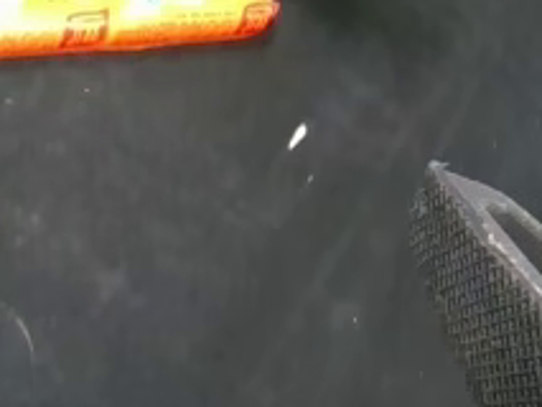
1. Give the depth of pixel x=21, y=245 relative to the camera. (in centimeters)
about 30.2 cm
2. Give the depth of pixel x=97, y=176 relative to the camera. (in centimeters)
about 33.3 cm
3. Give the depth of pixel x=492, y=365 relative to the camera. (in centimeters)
about 10.9 cm
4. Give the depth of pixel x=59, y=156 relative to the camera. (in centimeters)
about 32.7 cm
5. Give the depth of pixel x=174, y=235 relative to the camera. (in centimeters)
about 34.1 cm
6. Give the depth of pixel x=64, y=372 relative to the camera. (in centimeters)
about 29.1 cm
